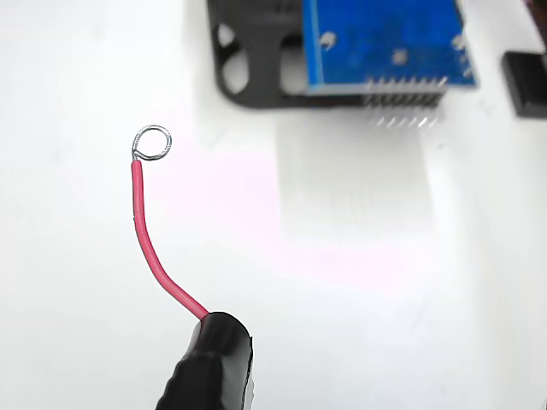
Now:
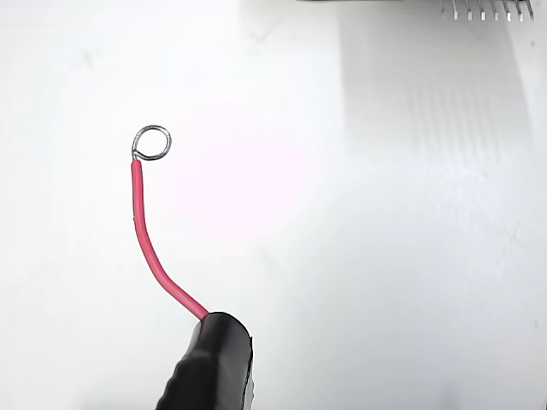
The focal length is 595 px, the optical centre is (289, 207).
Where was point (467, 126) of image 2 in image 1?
[383, 215]
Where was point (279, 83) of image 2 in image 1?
[228, 180]
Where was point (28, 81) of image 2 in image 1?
out of view
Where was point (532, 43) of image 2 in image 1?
[439, 145]
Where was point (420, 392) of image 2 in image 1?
out of view
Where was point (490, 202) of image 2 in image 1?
[403, 273]
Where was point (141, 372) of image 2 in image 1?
out of view
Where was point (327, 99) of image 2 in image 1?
[268, 194]
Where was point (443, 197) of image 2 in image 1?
[364, 271]
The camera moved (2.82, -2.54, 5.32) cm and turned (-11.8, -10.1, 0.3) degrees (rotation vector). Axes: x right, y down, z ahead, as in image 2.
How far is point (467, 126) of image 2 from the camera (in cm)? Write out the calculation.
Match in image 1: (383, 215)
Lens distortion: too large to triangulate
Depth by eye ≈ 25.3 cm
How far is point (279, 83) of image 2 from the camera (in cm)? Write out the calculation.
Match in image 1: (228, 180)
Lens distortion: small
Corrected for the turn = (228, 180) rotated by (11.8, 10.1, -0.3) degrees = (333, 54)
Disparity in x = 333 - 279 = 54 px
Pixels from centre = 333 - 289 = 44 px
Depth = (focal length · move right - pixels from centre · move ahead) / disparity = (595 · 2.82 - 44 · 5.32) / 54 = (1677.9 - 234.08) / 54 = 1443.82 / 54 = 26.7 cm
